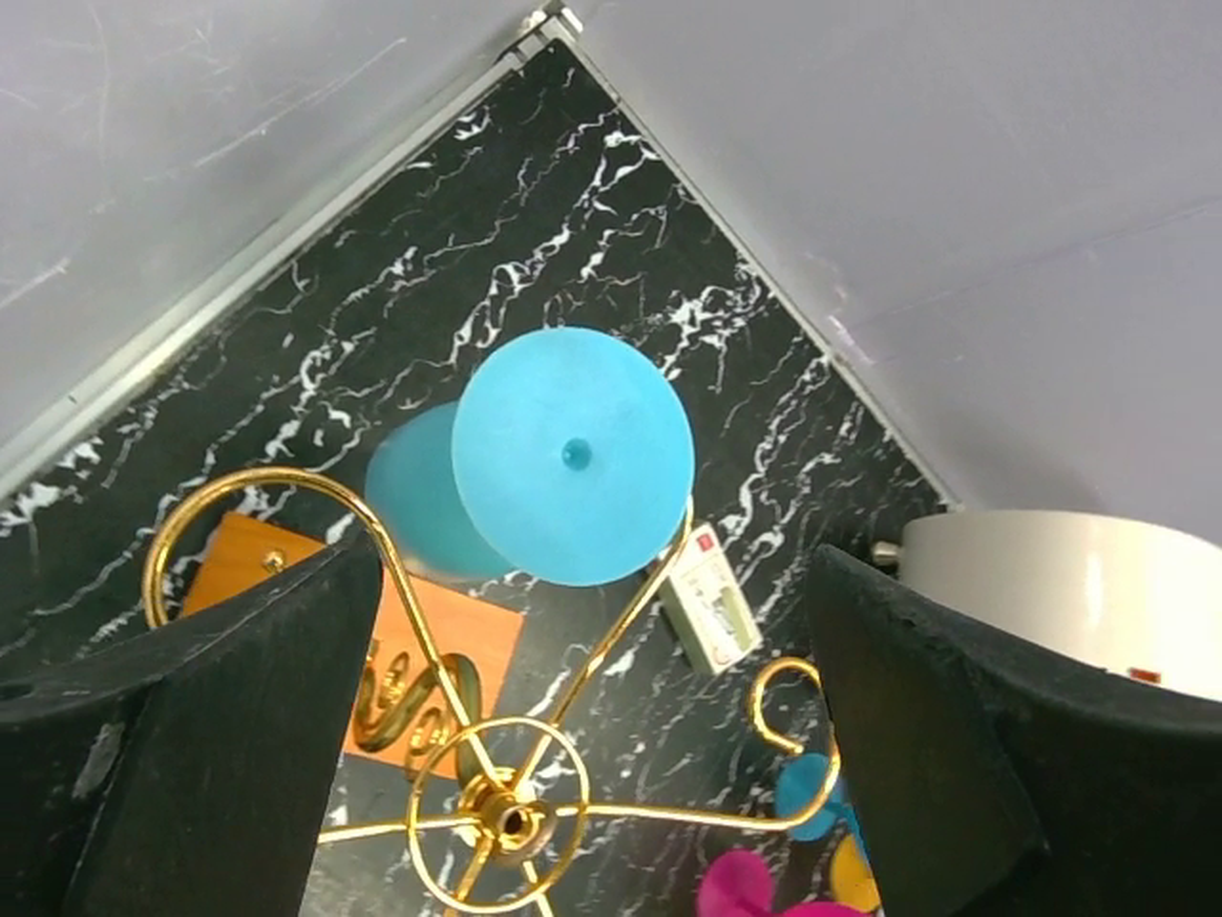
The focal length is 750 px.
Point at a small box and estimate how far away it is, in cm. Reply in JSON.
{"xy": [701, 597], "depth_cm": 59.0}
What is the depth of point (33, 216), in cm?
28.6
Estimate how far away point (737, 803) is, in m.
0.628
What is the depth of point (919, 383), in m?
0.720
